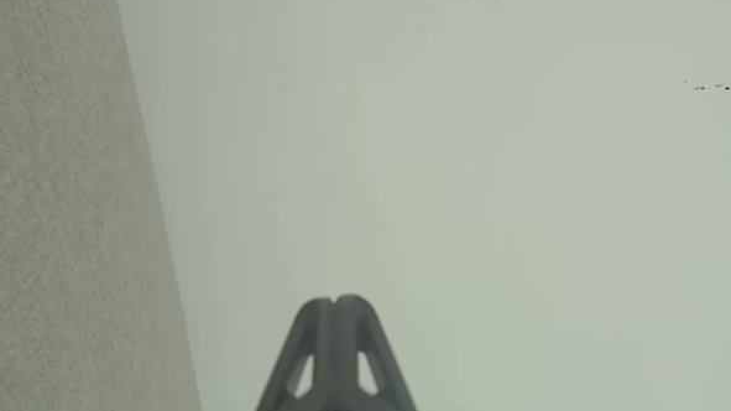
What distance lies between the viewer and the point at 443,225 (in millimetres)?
684

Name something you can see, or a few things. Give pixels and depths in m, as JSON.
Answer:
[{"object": "wall", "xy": [625, 218], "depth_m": 0.684}]

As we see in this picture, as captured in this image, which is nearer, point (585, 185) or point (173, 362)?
point (173, 362)

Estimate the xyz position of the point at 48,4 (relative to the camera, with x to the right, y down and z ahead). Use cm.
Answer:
(-14.2, -9.0, 27.7)

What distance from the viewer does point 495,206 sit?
67.6 centimetres

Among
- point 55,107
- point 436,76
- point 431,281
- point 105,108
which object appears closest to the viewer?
point 55,107

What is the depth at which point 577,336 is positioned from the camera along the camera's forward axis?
29.88 inches

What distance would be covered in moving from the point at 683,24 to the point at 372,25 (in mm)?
296

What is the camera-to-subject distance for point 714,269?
712 millimetres

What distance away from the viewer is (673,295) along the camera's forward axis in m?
0.729

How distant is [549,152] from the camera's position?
0.650 metres

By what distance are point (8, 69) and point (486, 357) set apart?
0.659 meters

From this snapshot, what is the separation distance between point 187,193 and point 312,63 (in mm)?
198

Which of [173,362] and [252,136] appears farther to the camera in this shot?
[252,136]

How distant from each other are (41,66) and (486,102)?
1.458ft

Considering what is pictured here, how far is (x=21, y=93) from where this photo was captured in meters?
0.250

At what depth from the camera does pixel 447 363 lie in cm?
77.6

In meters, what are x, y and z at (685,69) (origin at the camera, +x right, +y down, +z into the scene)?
(0.317, -0.134, 0.611)
